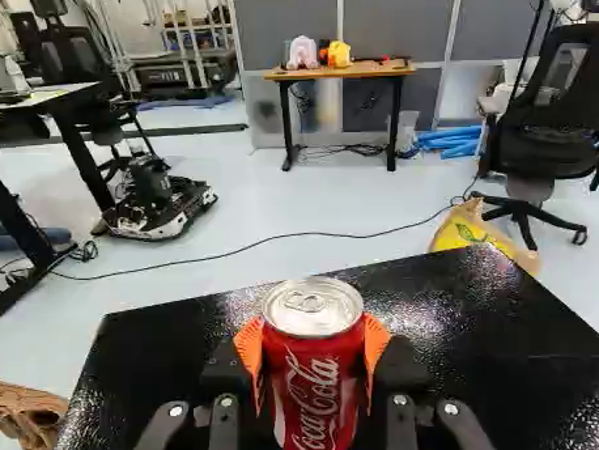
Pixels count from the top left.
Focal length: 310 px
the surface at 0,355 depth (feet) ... 4.2
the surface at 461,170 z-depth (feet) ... 8.2
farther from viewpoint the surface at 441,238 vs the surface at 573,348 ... surface at 441,238
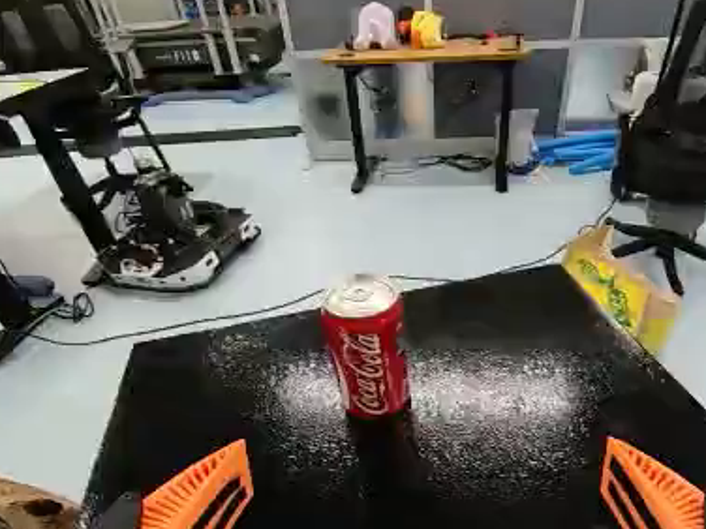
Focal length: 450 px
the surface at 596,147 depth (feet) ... 9.3
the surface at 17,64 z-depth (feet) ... 7.6
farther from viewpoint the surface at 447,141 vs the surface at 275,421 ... surface at 447,141
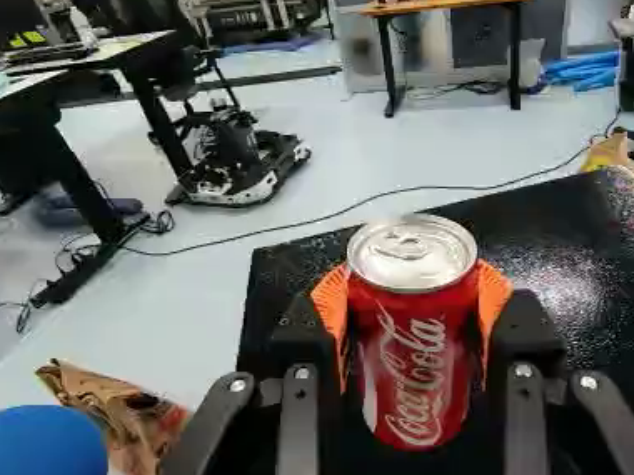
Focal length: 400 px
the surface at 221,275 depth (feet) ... 5.8
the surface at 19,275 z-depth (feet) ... 7.1
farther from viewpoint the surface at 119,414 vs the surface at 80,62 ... surface at 80,62
